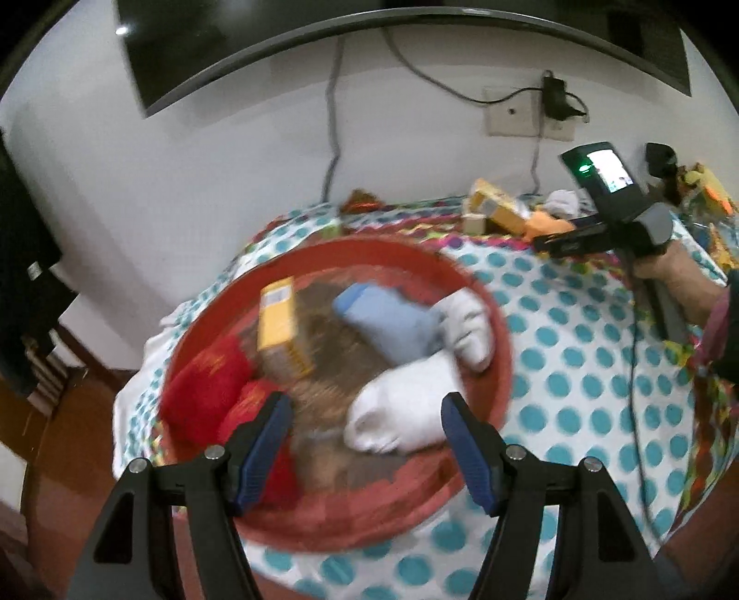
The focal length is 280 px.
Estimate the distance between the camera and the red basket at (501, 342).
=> Roughly 195 mm.
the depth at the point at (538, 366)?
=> It's about 214 mm away.
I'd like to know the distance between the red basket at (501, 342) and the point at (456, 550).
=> It's about 155 mm.
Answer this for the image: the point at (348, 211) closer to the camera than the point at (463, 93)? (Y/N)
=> N
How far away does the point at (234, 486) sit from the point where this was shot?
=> It's about 62 mm away.
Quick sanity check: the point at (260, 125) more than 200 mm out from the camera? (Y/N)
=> Y
